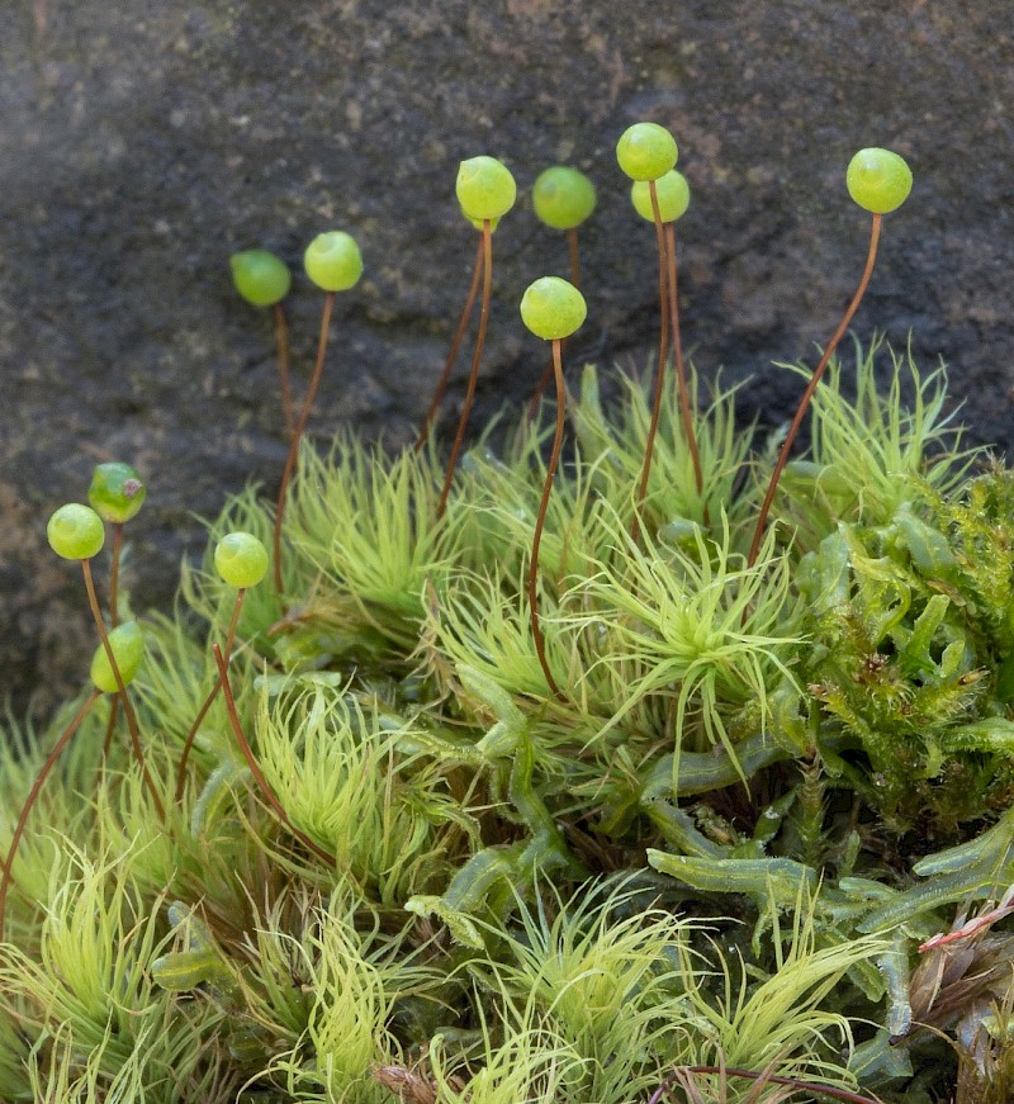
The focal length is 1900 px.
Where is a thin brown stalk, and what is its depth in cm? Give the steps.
Pixel: (541, 521)
Endpoints: (554, 693), (557, 339)
Span in pixels = √((557 - 554)² + (693 - 339)²) = 354 px
Real span ≈ 1.0 cm
Depth = focal length × real span / span in pixels = 1900 × 1.0 / 354 = 5.4 cm
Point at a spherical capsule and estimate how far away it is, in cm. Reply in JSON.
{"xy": [122, 654], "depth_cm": 5.6}
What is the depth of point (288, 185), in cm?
6.6
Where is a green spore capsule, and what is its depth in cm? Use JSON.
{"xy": [879, 180], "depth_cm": 5.2}
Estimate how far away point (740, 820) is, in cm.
5.5
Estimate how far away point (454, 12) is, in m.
0.064
